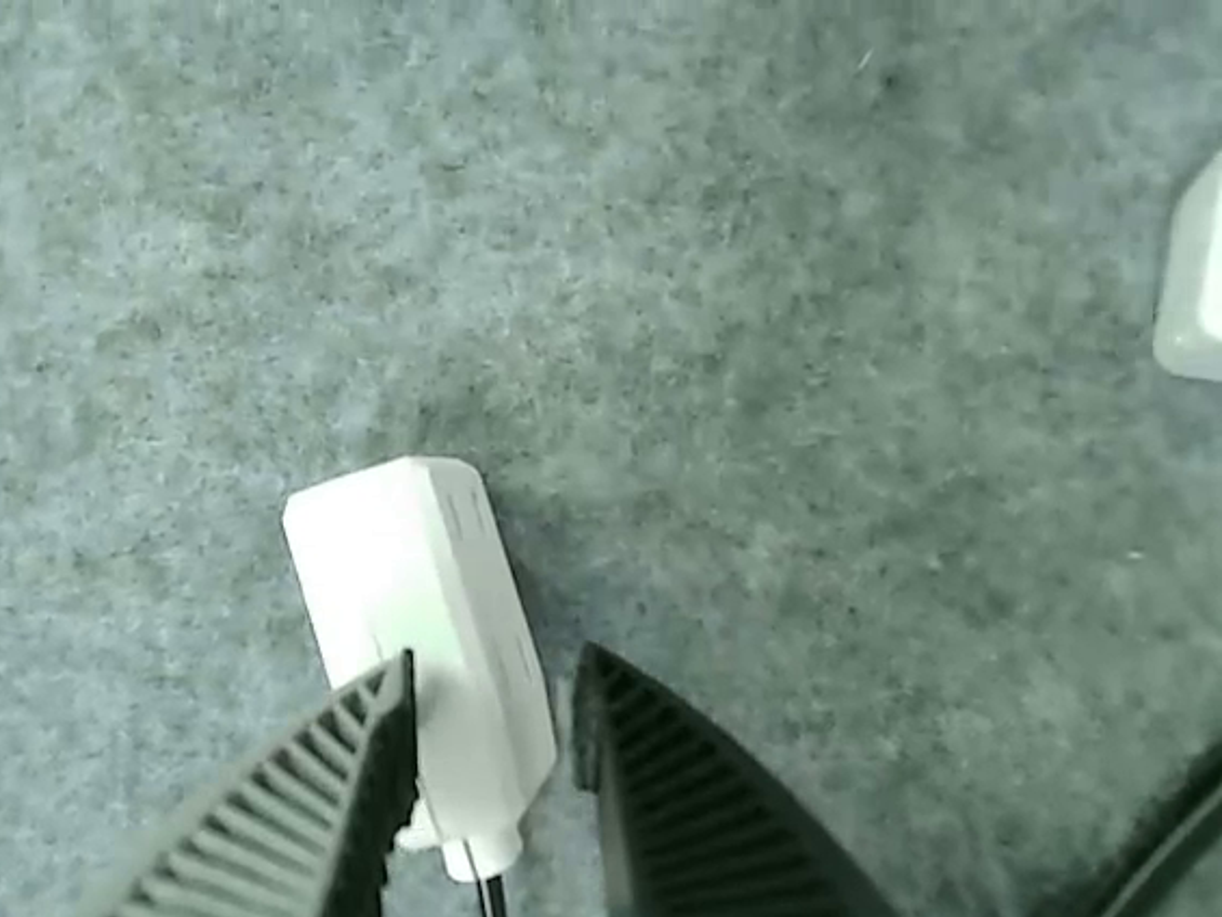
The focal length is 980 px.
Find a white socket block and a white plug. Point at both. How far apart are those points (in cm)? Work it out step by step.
White socket block: pixel (1190, 303), depth ~ 13.5 cm
White plug: pixel (403, 567), depth ~ 13.1 cm
Gap in the image plane ~ 11.4 cm
Depth gap = 13.5 - 13.1 = 0.4 cm
Distance = sqrt(gap in the image plane**2 + depth gap**2) = sqrt(11.4**2 + 0.4**2) = 11.4 cm
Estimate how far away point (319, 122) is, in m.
0.154
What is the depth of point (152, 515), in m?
0.153
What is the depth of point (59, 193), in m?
0.156
